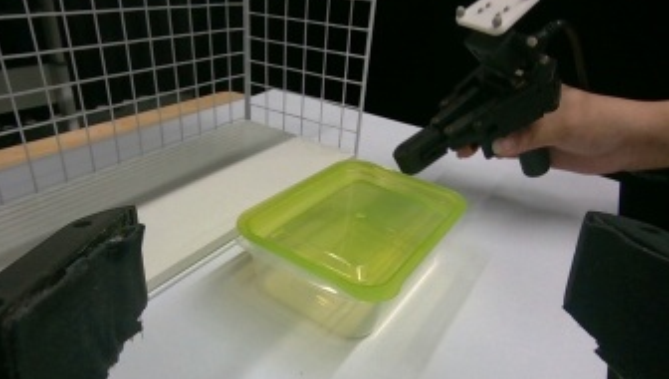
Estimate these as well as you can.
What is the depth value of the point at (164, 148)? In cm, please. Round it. Looking through the camera, the point at (164, 148) is about 44 cm away.
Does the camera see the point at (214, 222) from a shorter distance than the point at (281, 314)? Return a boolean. false
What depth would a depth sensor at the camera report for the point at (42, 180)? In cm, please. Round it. The estimated depth of the point at (42, 180) from the camera is 37 cm.
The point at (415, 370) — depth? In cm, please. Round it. The distance from the camera to the point at (415, 370) is 24 cm.
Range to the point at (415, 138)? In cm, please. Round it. The distance between the camera and the point at (415, 138) comes out to 36 cm.
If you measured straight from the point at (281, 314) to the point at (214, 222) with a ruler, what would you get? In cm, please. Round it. The distance of the point at (281, 314) from the point at (214, 222) is about 10 cm.
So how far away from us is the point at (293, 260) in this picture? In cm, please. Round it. The point at (293, 260) appears at a camera distance of 25 cm.
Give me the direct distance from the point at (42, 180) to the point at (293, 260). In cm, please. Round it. Between the point at (42, 180) and the point at (293, 260), the distance is 27 cm.
